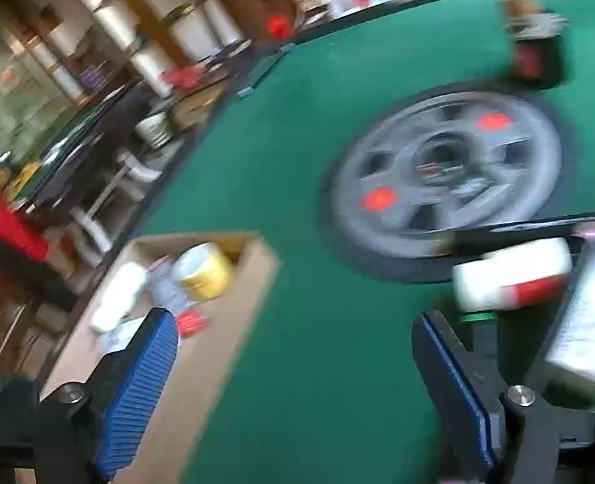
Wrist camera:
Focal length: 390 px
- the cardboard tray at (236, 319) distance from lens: 288 mm
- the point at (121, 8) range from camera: 2464 mm
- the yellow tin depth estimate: 327 mm
